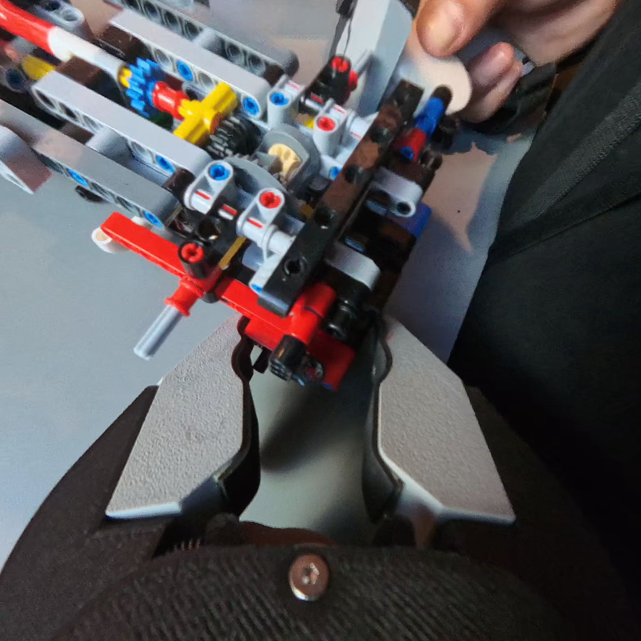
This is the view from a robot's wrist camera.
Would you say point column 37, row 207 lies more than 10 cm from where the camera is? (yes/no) Yes.
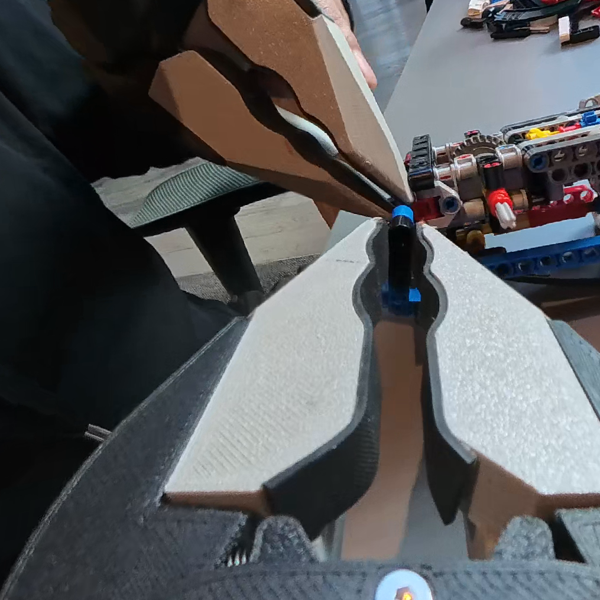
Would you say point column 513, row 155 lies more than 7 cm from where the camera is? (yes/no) Yes.
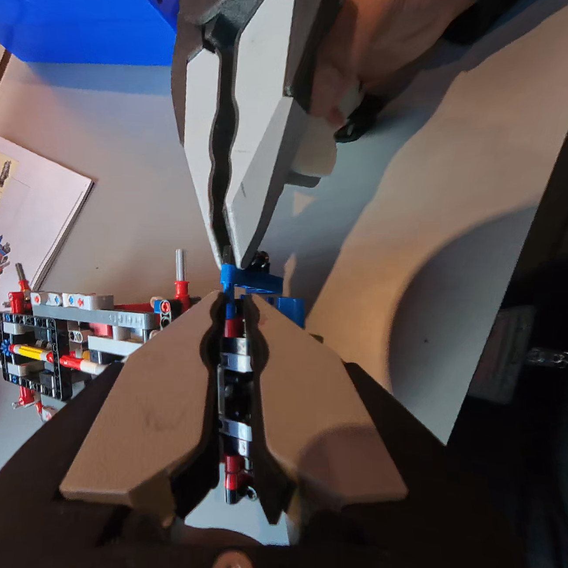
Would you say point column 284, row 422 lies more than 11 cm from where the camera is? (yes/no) No.
